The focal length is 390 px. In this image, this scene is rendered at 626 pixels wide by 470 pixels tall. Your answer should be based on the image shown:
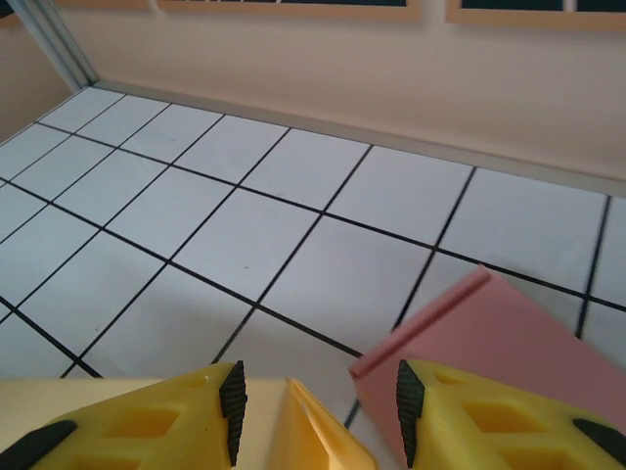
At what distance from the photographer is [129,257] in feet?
1.145

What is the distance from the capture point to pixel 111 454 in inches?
2.23

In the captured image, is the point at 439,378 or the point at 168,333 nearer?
the point at 439,378

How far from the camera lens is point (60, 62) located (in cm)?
62.3

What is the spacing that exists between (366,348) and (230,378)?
0.181m

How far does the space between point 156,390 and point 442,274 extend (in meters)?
0.237

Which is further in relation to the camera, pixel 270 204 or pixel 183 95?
pixel 183 95

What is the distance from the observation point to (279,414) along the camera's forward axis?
0.438 ft

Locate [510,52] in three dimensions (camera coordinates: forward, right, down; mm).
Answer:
(294, 151, -143)

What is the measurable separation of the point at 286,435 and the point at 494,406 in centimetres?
8.6

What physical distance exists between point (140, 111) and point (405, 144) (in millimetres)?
366

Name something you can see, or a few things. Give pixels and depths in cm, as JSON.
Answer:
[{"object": "pink sheet", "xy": [489, 338], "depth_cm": 19.9}]

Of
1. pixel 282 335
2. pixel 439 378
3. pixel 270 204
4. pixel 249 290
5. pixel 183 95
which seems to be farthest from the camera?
pixel 183 95

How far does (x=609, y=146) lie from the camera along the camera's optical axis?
0.990 ft

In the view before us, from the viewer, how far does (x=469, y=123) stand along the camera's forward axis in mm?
352

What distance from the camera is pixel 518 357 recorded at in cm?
19.0

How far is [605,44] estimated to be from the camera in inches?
10.22

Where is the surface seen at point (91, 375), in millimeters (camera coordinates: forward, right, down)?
(279, -161, 99)
